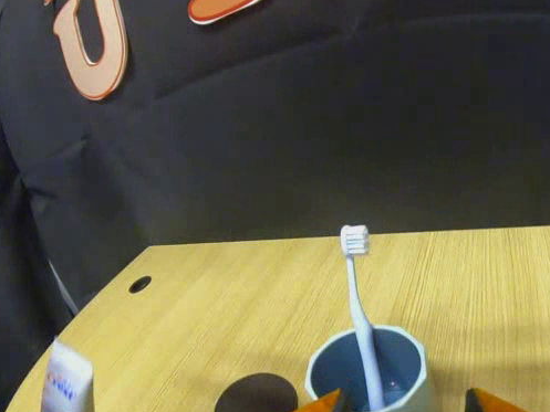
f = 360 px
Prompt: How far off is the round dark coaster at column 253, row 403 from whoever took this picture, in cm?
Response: 28.7

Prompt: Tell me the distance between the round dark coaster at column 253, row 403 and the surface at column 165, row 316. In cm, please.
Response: 25.7

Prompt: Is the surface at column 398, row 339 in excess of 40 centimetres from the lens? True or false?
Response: false

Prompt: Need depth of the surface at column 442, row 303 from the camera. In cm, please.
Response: 31.8

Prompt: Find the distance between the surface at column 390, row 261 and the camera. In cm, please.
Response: 42.2

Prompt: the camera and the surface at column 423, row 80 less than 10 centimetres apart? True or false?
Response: false

